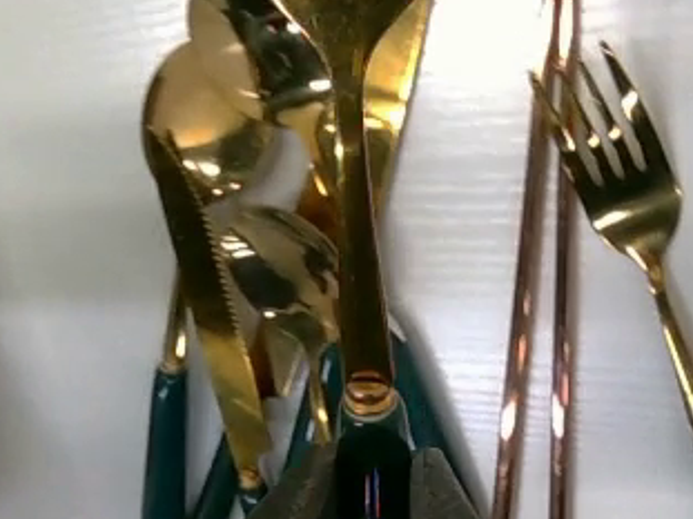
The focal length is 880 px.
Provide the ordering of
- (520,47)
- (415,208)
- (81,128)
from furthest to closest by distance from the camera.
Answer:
(81,128), (415,208), (520,47)

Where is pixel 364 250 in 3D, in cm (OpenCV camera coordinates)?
(0.3, -0.1, 14.4)

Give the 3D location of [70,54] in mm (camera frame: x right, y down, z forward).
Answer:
(-82, -61, 276)

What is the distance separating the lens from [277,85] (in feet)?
0.758

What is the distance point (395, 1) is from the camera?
0.510 feet

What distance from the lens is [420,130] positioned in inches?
9.43

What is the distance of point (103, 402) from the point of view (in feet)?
1.022

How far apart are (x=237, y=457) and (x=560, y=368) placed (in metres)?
0.109

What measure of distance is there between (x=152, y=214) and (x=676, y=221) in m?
0.157

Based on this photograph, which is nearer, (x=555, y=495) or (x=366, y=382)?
(x=366, y=382)

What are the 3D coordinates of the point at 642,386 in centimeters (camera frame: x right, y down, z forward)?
(8.2, 3.5, 23.4)

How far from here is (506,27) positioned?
223 millimetres

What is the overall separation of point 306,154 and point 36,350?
0.133 meters

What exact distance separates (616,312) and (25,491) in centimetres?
23.9

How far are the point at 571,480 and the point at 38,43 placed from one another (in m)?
0.207

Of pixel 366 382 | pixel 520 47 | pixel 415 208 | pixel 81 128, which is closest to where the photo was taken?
pixel 366 382

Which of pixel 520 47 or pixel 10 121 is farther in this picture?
pixel 10 121

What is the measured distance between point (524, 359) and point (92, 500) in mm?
181

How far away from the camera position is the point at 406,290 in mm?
254

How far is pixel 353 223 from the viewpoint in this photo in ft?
0.474

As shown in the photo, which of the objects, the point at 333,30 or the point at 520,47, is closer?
the point at 333,30

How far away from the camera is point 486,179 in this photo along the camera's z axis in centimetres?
23.6

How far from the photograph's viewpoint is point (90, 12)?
10.57 inches
